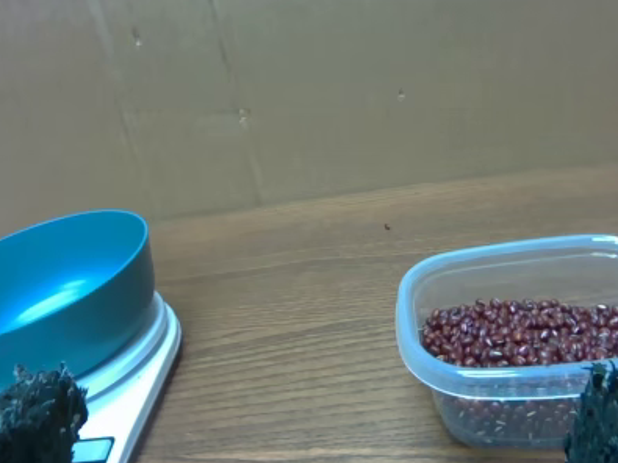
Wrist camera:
> Of pixel x=384, y=41 and pixel x=33, y=413, is the latter farther from the camera? (Y/N)
N
> How far from the camera would you say pixel x=50, y=183 is?
678 millimeters
> Pick the farther one: pixel x=193, y=91 or pixel x=323, y=324.
pixel x=193, y=91
